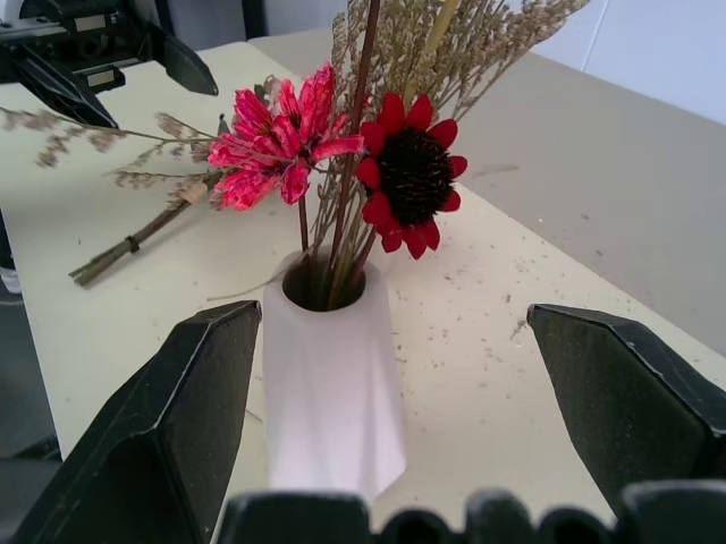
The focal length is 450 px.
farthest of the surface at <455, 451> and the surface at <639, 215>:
the surface at <639, 215>
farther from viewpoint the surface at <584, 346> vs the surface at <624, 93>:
the surface at <624, 93>
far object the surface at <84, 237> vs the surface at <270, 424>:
the surface at <84, 237>
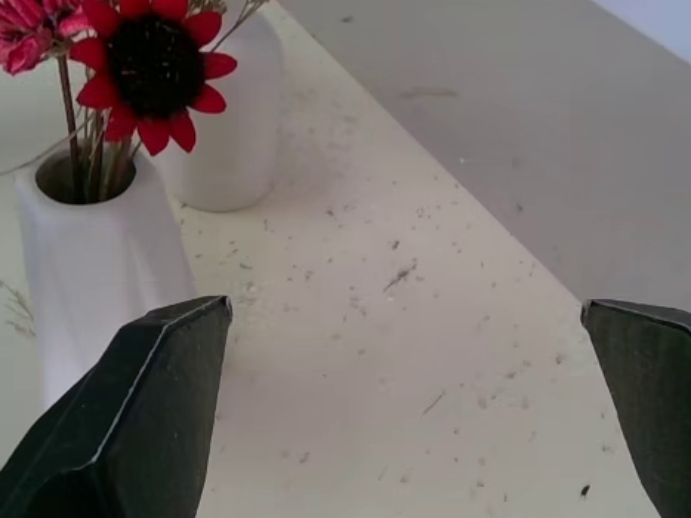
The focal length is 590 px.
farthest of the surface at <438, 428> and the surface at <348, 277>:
the surface at <348, 277>
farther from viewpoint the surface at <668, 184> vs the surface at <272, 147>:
the surface at <668, 184>
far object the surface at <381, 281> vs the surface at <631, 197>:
the surface at <631, 197>
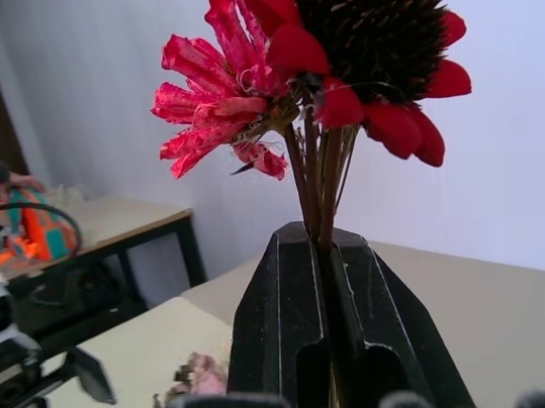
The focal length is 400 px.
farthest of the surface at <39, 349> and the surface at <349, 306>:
the surface at <39, 349>
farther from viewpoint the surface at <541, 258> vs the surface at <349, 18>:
the surface at <541, 258>
